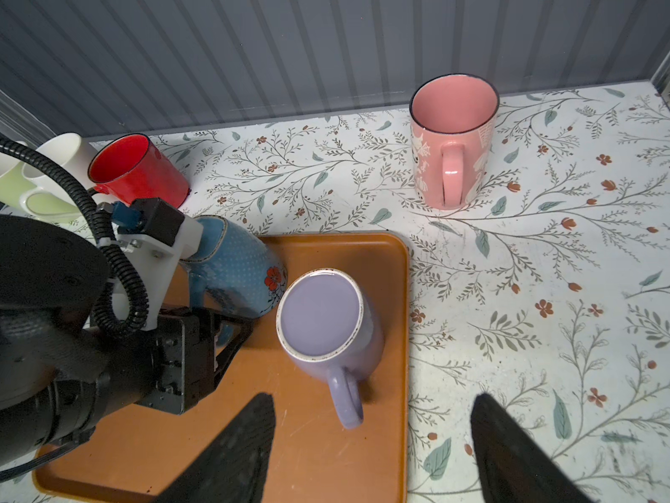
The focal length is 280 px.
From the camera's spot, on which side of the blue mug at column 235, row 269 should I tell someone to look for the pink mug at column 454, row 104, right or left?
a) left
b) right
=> b
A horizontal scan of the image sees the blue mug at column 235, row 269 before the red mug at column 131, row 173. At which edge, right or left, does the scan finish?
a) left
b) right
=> a
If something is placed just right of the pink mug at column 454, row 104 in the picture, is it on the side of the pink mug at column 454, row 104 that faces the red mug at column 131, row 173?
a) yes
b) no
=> b
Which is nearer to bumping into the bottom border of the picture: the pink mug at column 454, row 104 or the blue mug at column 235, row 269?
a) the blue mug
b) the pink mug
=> a
